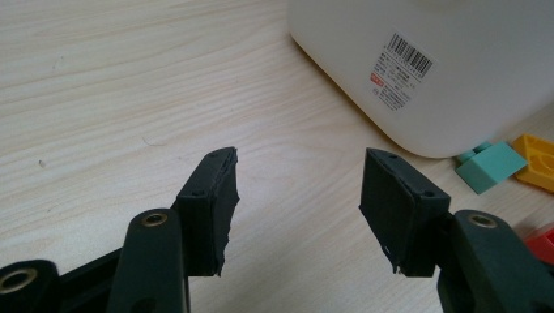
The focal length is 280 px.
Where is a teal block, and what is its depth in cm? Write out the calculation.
Pixel: (491, 164)
Edges: (463, 178), (513, 150)
Span in pixels = √((513 − 463)² + (178 − 150)²) = 57 px
Actual span ≈ 3.5 cm
Depth = focal length × actual span / span in pixels = 280 × 3.5 / 57 = 17.2 cm
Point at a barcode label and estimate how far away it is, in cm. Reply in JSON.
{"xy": [400, 73], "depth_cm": 14.3}
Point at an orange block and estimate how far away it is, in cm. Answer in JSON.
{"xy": [538, 157], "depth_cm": 17.5}
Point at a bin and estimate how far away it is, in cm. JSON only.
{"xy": [459, 59], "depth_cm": 11.9}
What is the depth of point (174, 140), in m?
0.166
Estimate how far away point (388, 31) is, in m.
0.139
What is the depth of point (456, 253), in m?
0.066
